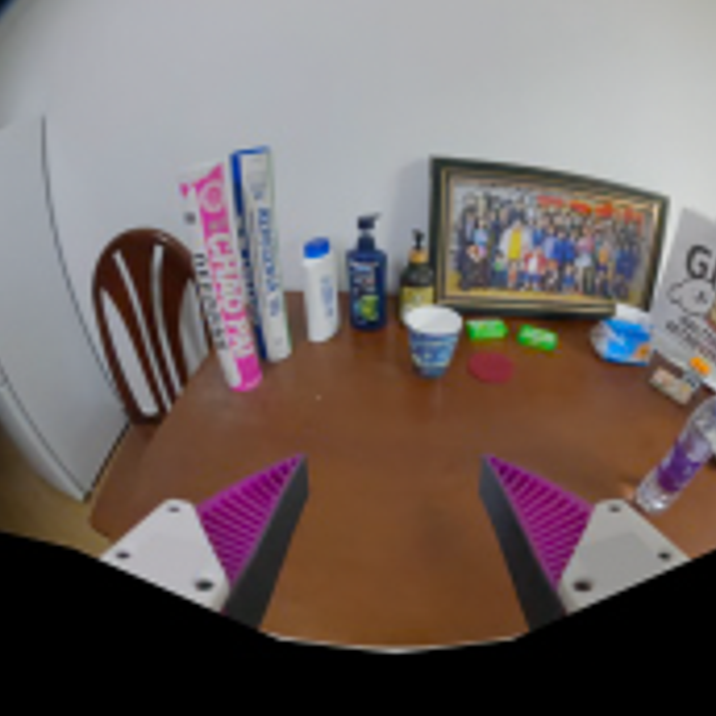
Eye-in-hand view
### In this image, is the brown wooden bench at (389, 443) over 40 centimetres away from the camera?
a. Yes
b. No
a

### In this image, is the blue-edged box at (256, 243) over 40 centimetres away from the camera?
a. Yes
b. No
a

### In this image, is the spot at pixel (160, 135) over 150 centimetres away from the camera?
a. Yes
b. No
b

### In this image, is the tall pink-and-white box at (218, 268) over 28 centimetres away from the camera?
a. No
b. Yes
b

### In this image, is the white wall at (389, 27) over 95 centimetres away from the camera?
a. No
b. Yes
a

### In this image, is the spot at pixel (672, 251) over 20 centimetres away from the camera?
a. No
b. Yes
b

